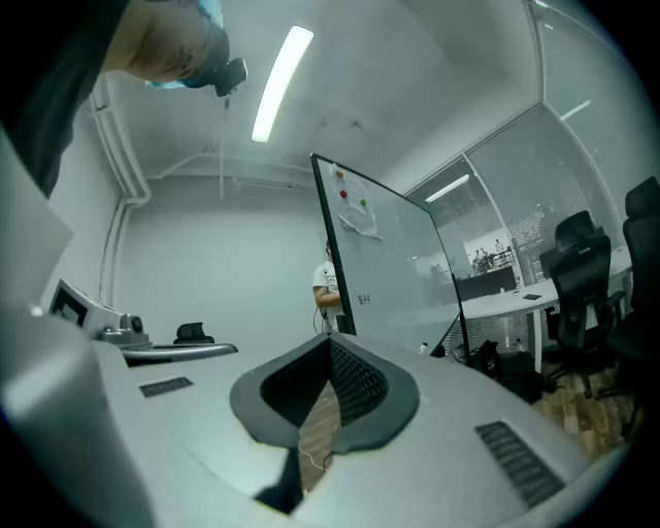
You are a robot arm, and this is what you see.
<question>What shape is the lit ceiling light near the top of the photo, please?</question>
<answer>It is a long, narrow strip that looks slightly curved through the lens.</answer>
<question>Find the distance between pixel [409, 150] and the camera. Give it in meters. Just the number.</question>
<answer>1.89</answer>
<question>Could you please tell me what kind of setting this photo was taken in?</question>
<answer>An indoor office or workspace</answer>
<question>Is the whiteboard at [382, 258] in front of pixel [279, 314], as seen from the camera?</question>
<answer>Yes</answer>
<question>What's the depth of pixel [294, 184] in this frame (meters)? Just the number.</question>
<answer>2.91</answer>
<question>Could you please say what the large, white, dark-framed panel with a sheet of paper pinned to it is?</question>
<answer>A whiteboard</answer>
